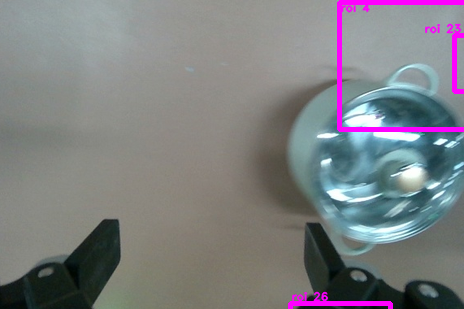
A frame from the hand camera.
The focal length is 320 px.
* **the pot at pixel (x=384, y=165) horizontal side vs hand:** right
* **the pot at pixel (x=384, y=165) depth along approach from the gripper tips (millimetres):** 262
